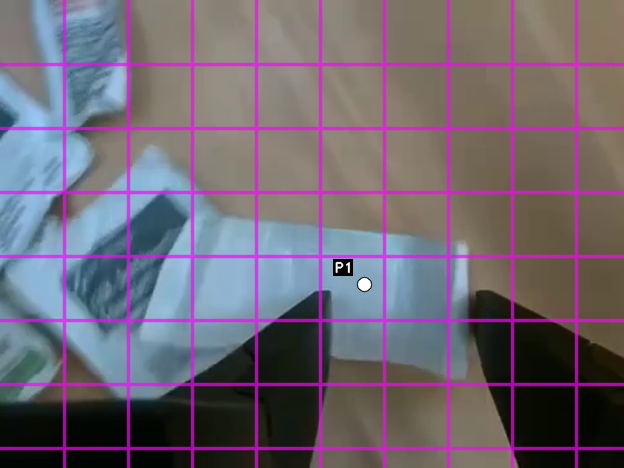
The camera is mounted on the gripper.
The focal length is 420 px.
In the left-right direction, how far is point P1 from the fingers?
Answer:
1.2 centimetres to the left.
